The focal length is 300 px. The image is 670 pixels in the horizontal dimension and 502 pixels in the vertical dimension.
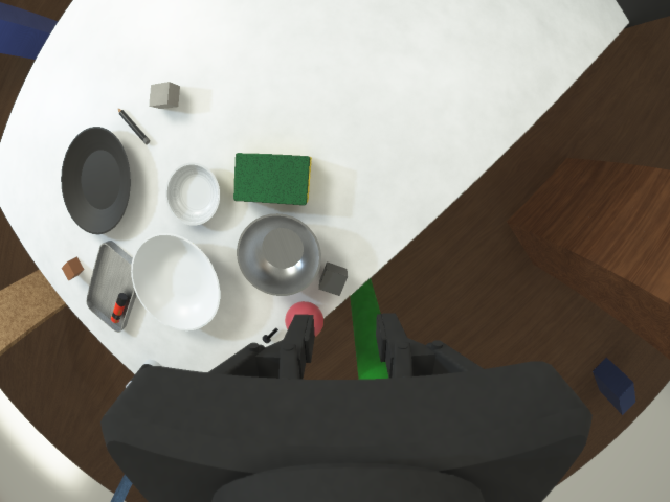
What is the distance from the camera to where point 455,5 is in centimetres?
31.7

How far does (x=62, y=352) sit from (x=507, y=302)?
3.072 metres

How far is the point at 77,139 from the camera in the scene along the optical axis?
0.351 metres

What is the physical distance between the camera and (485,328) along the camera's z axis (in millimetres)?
1459

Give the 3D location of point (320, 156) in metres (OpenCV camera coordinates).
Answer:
(-0.019, -0.126, 0.391)

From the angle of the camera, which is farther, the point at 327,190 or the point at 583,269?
the point at 583,269

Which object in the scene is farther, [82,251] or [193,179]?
[82,251]

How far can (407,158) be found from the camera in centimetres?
39.1

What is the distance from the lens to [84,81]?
0.340m

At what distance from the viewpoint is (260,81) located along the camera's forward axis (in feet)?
1.177

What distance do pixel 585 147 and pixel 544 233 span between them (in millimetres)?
713

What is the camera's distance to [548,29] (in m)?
0.315

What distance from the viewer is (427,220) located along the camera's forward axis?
1.365 ft

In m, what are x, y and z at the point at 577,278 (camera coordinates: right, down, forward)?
(0.943, 0.109, 0.913)

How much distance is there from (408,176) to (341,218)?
0.109m

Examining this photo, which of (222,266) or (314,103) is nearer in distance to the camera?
(314,103)

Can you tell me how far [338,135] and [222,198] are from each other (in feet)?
0.604

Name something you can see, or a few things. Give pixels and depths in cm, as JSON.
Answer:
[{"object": "cube", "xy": [333, 278], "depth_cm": 40.9}, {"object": "bolt", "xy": [269, 336], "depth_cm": 46.2}, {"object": "bowl", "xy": [278, 254], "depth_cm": 42.7}, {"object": "ball", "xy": [306, 310], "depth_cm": 41.2}, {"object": "sponge", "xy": [272, 178], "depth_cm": 36.9}]
